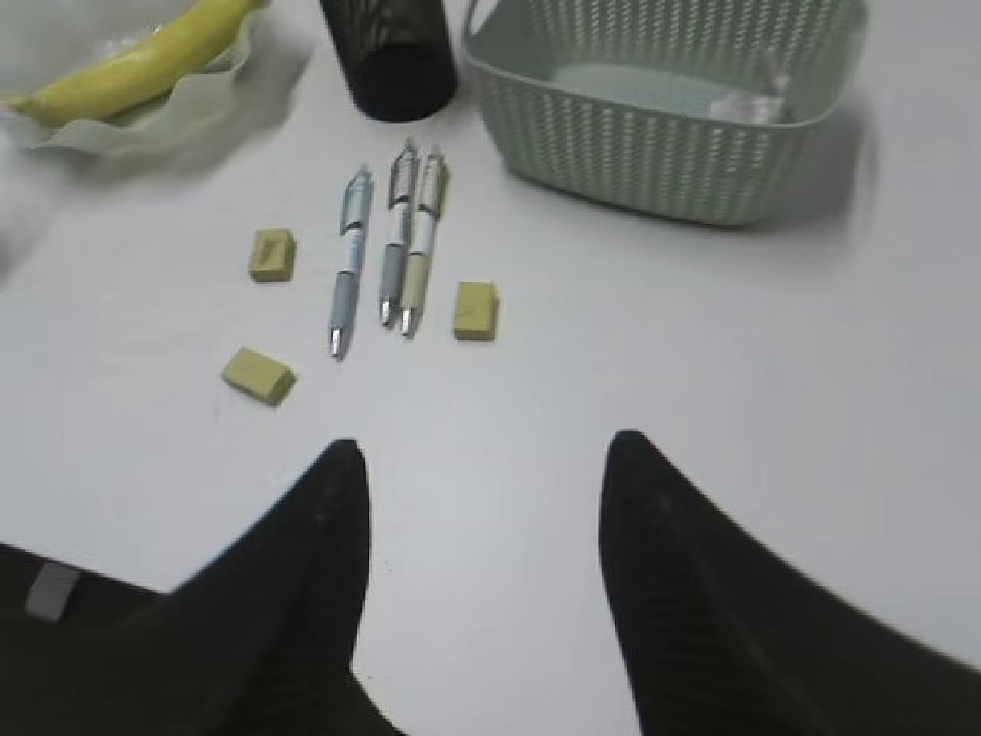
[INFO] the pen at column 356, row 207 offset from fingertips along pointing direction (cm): 35.0
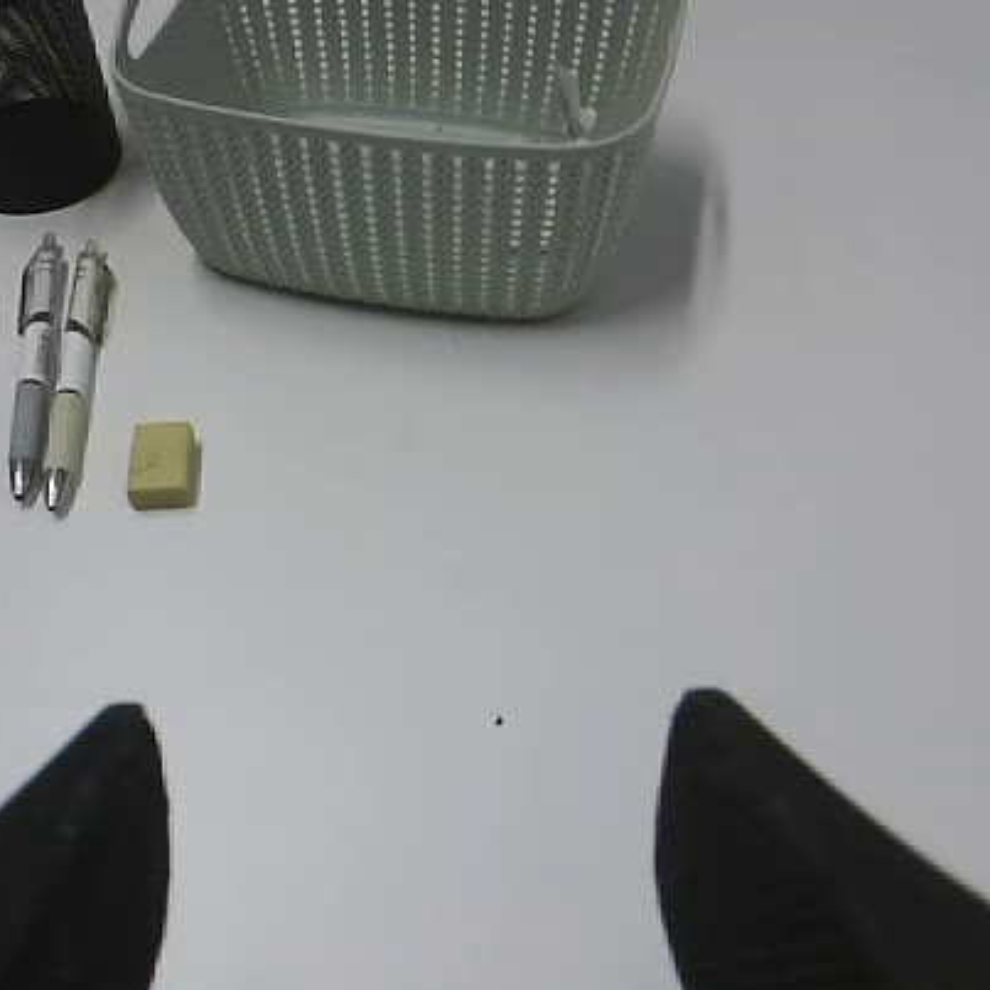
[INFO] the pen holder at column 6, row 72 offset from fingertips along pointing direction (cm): 41.8
